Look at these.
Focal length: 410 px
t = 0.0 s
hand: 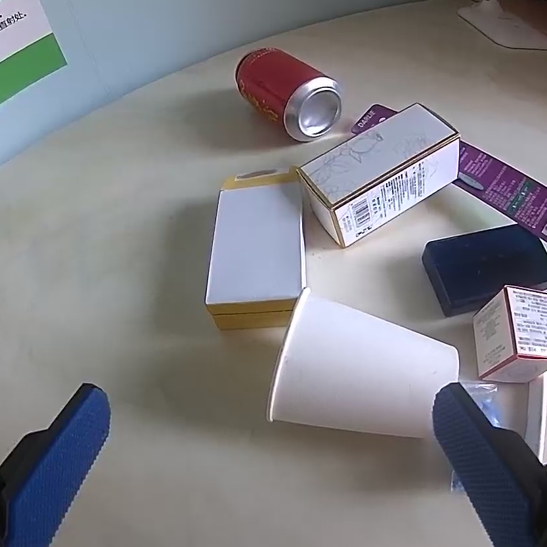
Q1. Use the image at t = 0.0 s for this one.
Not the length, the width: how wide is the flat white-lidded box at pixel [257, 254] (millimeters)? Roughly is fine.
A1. 61 mm

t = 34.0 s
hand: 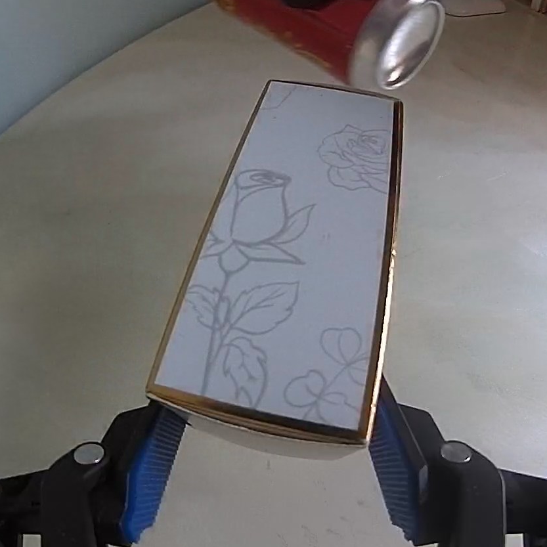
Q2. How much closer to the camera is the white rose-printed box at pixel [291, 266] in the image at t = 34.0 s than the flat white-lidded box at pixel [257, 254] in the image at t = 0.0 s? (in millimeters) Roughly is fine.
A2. 161 mm

